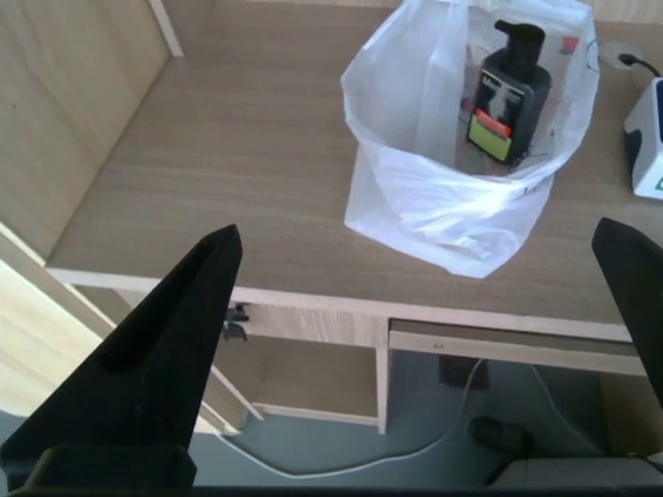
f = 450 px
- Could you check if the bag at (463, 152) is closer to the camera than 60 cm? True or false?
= True.
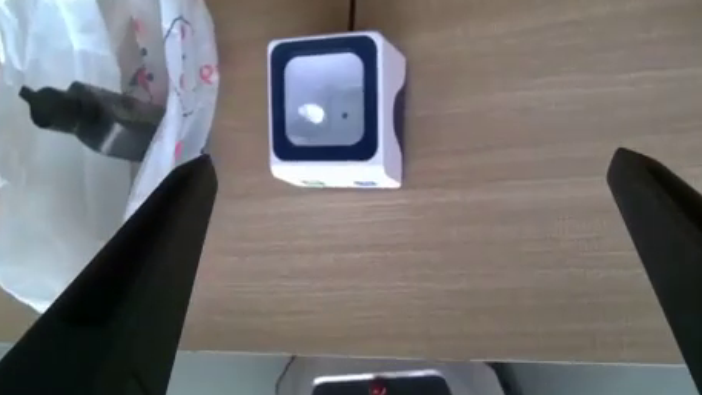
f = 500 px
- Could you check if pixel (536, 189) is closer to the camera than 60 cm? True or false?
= True.
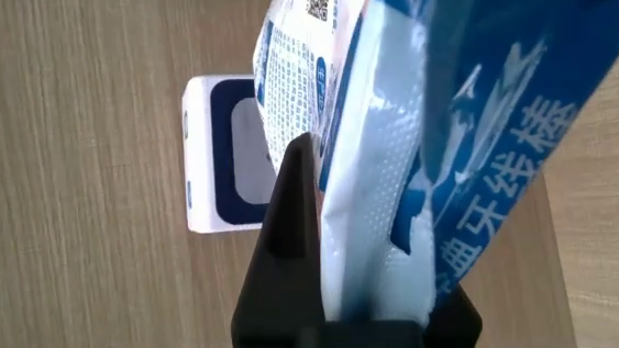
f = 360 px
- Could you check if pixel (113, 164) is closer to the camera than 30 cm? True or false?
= True.
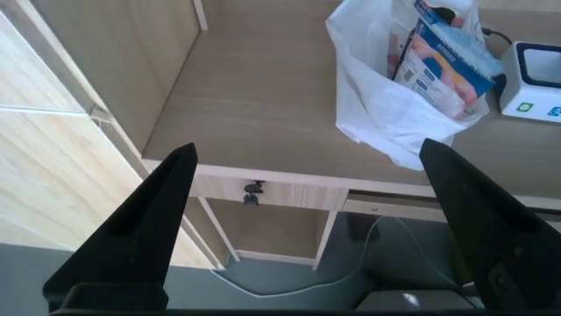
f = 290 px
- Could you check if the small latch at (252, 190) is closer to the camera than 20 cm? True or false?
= False.
